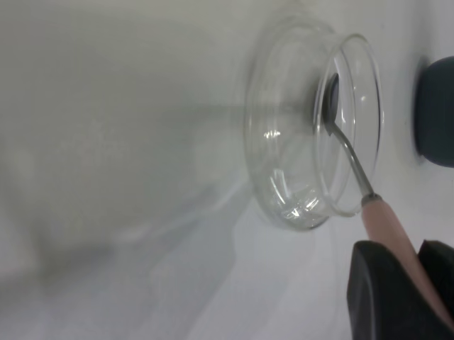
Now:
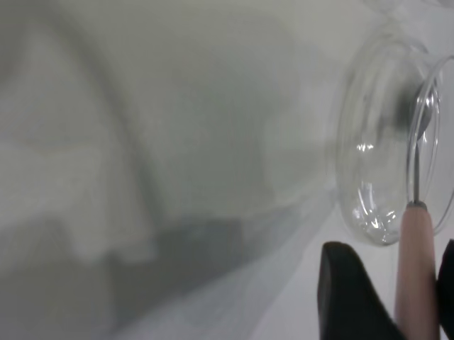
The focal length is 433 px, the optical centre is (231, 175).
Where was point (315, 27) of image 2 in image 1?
[203, 12]
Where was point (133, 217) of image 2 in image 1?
out of view
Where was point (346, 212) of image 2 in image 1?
[259, 201]
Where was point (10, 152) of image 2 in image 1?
out of view
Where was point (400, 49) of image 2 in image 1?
[302, 33]
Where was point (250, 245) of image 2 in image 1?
[149, 247]
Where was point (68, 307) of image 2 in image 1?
out of view
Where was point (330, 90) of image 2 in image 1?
[228, 78]
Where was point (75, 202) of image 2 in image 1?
out of view
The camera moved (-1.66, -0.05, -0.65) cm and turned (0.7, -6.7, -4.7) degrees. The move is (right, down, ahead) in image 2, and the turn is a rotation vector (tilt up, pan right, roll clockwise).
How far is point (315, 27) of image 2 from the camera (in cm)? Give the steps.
In image 1: (203, 12)
Lens distortion: small
With the camera's turn undone = (203, 12) rotated by (-0.7, 6.7, 4.7) degrees = (267, 18)
Shift in x = 267 - 315 = -48 px
Pixels from centre = 267 - 231 = 36 px
Depth = (focal length * move right - pixels from centre * move ahead) / shift = (433 * (-1.66) - 36 * (-0.65)) / (-48) = (-718.78 - (-23.4)) / (-48) = -695.38 / (-48) = 14.5 cm
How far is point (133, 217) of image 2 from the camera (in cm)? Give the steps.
In image 1: out of view, so can't triangulate
Depth by eye: about 10.2 cm
